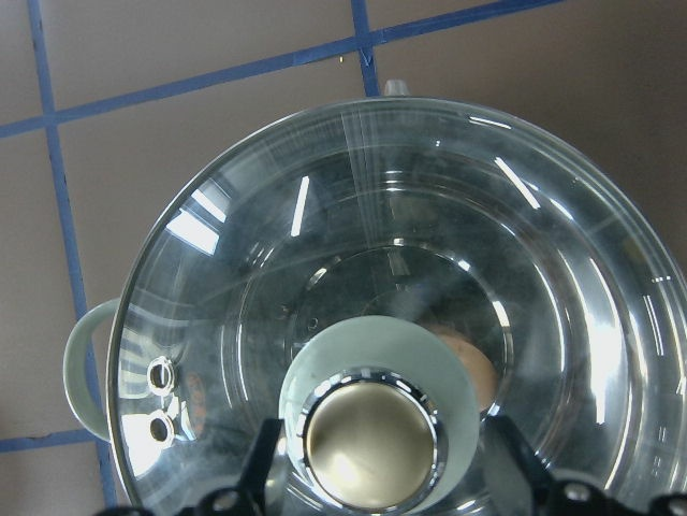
Prompt: Of the surface at (668,302) and the surface at (412,405), which sits deeper in the scene?
Response: The surface at (668,302)

Prompt: depth of the surface at (49,423)
Give it in centimetres.
Response: Around 37.1 centimetres

Prompt: Please tell me the depth of the surface at (652,246) as seen from the camera. Give it in centimetres.
Response: Around 18.2 centimetres

Prompt: Given the surface at (192,30) and the surface at (225,221), return the one closer to the camera.
Response: The surface at (225,221)

Prompt: Is the surface at (93,176) in excess of 23 centimetres from the lens?
Response: Yes

Prompt: Can you estimate how far the surface at (225,221) is from the surface at (93,176) (centimetres)?
Response: Around 20.0 centimetres

Prompt: distance from the surface at (668,302) to the surface at (192,30) (centimetres)?
Response: Around 34.1 centimetres

